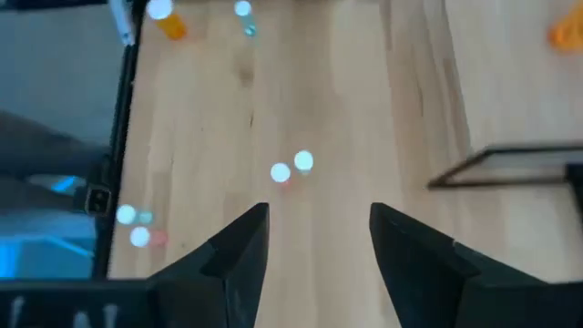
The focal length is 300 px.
- Estimate depth: the point at (285,105). Measure in centimeters. A rough figure will do. Say it as you would aloud.
- Fifty-one centimetres.
- is the point at (292,94) closer than 70 centimetres to the camera
Reply YES or NO.
- YES.
- The point at (340,306) is how far from the camera (centimeters)? A rough figure will do. Say it as you would aloud.
- Forty-one centimetres.
- Looking at this photo, what's the depth of the point at (191,228) (centimeters)? A rough figure will do. Say it as you would aloud.
- Forty-seven centimetres.
- distance from camera to the point at (135,260) (centimeters)? A rough figure will do. Say it as you would aloud.
- Forty-six centimetres.
- The point at (395,158) is how far from the camera (centimeters)? A rough figure will do. Say it as you would aloud.
- Forty-six centimetres.
